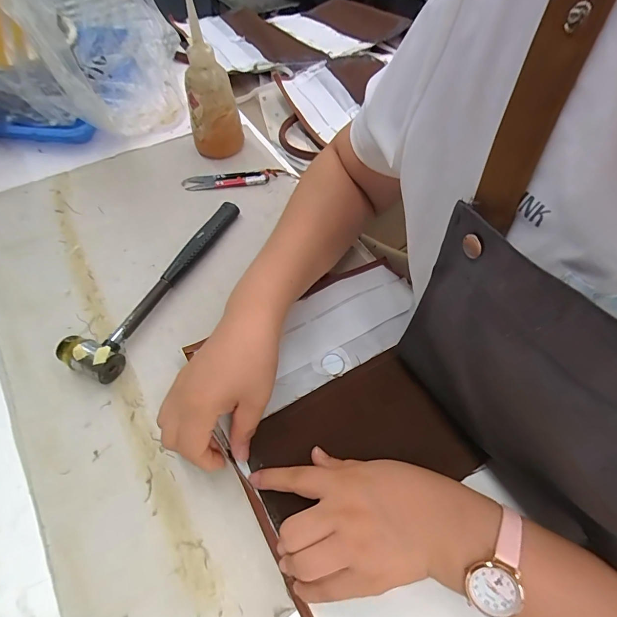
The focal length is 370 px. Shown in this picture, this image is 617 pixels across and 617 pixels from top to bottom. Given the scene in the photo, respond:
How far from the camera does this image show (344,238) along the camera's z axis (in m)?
0.370

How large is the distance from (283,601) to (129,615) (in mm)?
106

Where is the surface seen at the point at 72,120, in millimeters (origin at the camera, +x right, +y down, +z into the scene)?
(-310, -246, 499)

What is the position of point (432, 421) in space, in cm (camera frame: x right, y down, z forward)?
(10.7, 9.8, 31.4)

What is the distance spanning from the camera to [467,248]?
220 mm

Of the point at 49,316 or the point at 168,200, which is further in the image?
the point at 168,200

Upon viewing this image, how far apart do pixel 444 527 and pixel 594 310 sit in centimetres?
15.9

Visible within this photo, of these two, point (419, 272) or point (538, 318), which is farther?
point (419, 272)

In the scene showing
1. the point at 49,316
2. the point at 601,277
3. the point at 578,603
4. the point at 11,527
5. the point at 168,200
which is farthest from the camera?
the point at 168,200

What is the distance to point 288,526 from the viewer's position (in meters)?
0.243

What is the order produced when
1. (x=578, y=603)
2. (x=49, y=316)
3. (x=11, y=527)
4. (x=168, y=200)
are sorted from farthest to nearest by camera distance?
1. (x=168, y=200)
2. (x=49, y=316)
3. (x=11, y=527)
4. (x=578, y=603)

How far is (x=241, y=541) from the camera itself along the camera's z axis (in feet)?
0.907

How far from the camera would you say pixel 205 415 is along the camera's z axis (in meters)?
0.263

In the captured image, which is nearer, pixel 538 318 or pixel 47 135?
pixel 538 318

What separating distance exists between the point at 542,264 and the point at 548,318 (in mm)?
33

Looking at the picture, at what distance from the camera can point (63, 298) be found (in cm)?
39.0

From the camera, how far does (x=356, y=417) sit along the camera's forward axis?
0.324 meters

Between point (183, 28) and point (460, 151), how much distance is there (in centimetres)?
72.1

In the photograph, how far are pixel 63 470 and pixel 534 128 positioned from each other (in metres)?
0.402

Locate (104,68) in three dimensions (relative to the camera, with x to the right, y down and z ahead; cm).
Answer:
(-28.6, -33.6, 53.4)

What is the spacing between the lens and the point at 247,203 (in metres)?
0.466

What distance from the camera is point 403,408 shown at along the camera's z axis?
322 millimetres

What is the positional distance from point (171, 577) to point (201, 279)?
10.38 inches
